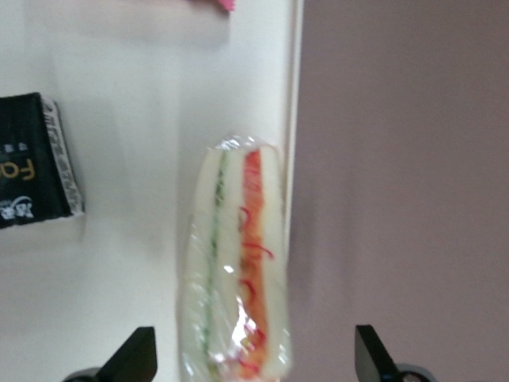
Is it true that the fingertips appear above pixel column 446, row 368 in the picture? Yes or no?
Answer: Yes.
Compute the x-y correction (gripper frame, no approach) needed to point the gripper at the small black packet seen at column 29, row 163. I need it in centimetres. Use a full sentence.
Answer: In the tool frame, pointing the fingers straight at the small black packet seen at column 29, row 163 calls for a shift of 13.0 centimetres left and 7.6 centimetres up.
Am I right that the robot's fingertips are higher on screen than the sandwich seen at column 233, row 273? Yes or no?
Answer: No.
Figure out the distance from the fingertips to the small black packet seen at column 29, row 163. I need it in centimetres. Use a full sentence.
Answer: The separation between the fingertips and the small black packet seen at column 29, row 163 measures 15.6 centimetres.
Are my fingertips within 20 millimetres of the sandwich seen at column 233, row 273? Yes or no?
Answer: No
